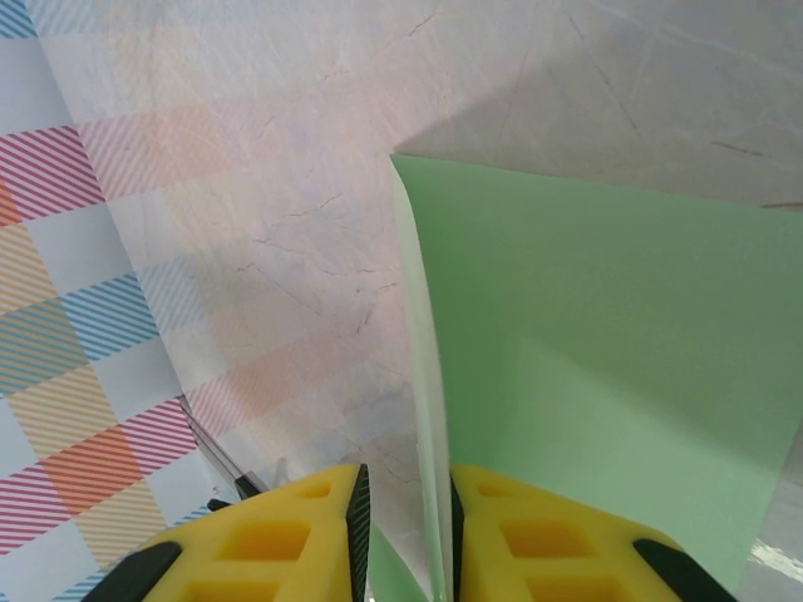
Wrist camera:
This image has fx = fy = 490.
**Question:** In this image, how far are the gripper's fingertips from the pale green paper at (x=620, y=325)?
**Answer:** 2.0 inches.

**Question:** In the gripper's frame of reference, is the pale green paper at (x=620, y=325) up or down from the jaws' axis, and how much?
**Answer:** Up 1.1 inches.

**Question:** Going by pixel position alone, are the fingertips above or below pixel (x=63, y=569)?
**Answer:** Above.

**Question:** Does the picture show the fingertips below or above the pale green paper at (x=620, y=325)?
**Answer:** Below.

